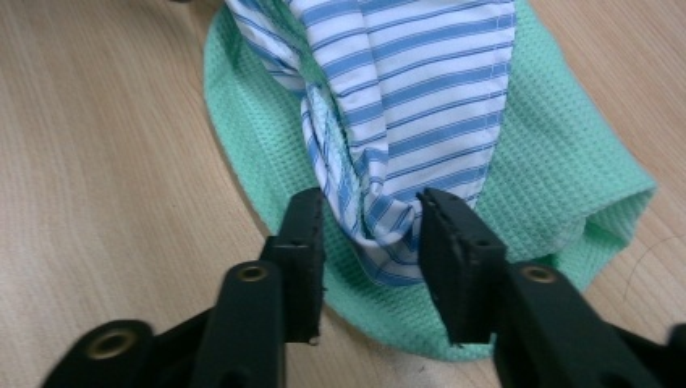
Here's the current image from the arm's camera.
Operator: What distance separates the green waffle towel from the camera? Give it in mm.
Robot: 104 mm
